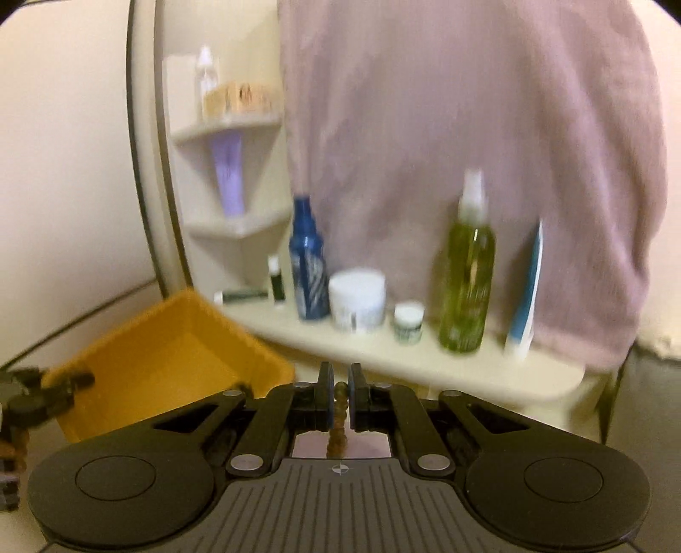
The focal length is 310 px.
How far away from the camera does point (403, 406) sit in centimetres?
8.1

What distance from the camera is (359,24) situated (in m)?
0.246

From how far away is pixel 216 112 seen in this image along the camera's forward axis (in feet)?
1.038

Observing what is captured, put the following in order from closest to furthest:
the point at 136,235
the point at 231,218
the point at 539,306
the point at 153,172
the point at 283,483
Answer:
the point at 283,483 < the point at 539,306 < the point at 231,218 < the point at 153,172 < the point at 136,235

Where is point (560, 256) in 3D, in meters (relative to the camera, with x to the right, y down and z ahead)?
(0.217, -0.037, 0.256)

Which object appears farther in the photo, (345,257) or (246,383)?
(246,383)

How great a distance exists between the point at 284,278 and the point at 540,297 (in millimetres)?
341

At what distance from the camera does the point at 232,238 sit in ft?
1.570

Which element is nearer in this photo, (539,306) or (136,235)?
(539,306)

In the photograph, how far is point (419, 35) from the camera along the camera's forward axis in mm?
228

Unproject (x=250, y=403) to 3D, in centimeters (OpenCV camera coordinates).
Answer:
(-2.5, 3.1, 8.4)

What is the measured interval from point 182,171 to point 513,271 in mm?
426

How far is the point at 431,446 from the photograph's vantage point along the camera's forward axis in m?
0.061

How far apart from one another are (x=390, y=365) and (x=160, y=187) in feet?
1.637

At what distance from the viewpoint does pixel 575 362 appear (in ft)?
0.882

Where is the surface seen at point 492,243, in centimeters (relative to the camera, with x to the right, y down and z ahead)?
(14.0, -4.6, 26.5)

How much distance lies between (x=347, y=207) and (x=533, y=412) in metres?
0.351

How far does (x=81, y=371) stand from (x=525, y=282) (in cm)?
53.0

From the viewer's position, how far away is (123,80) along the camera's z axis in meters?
0.398

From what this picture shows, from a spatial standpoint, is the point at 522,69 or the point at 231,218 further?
the point at 231,218

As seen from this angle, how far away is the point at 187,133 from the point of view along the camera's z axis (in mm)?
329

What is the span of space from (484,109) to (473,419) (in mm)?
281

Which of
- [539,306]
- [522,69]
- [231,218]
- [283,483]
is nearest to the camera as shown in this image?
[283,483]
